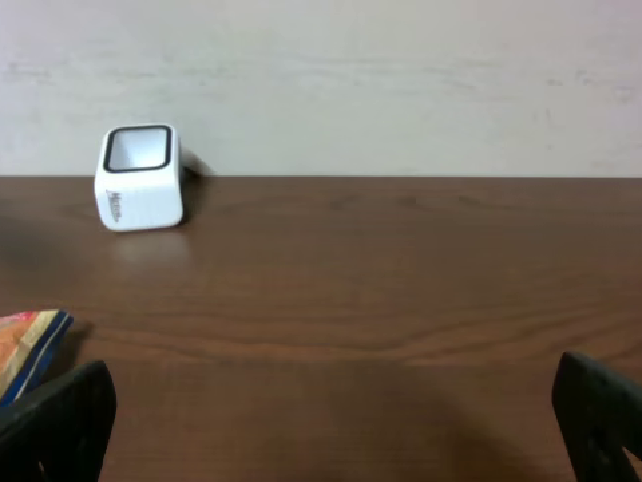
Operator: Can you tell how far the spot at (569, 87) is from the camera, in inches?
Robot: The depth is 21.4 in.
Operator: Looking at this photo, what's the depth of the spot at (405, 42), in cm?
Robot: Roughly 51.6 cm from the viewpoint.
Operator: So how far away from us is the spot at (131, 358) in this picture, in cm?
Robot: I'd estimate 32.5 cm.
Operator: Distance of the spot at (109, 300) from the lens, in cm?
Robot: Maybe 38.3 cm.
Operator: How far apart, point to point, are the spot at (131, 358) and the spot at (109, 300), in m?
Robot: Straight line: 0.082 m.
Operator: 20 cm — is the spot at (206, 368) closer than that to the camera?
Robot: no
